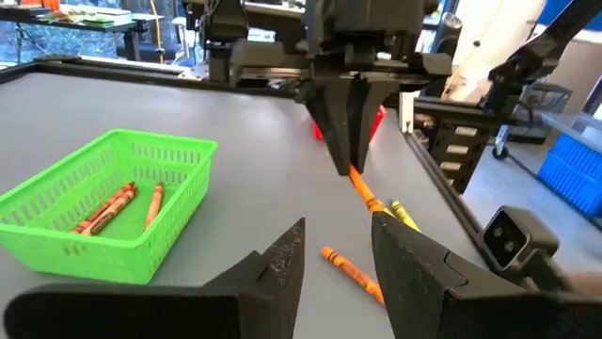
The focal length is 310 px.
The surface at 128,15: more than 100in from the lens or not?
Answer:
no
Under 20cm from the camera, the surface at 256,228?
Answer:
no
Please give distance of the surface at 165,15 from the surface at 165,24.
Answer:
around 18.6cm
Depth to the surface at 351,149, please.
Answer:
around 25.4cm
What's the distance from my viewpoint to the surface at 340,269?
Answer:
around 26.1cm
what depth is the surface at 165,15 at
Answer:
around 248.1cm
